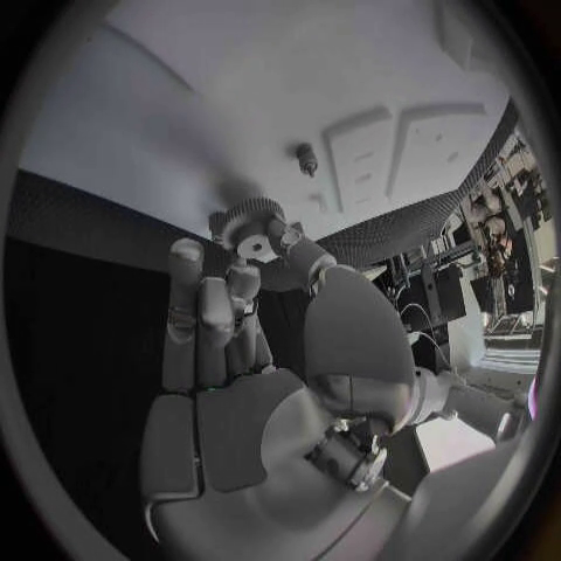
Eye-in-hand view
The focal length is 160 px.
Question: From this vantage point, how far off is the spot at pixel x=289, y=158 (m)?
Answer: 0.109 metres.

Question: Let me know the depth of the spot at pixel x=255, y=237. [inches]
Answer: 4.8 inches.

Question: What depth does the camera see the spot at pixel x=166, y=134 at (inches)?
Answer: 2.6 inches.

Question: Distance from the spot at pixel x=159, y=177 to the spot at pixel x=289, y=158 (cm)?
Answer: 10.2 centimetres.

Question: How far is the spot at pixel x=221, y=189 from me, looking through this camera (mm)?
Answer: 124 millimetres.

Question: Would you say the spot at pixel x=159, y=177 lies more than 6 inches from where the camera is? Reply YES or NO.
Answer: NO.

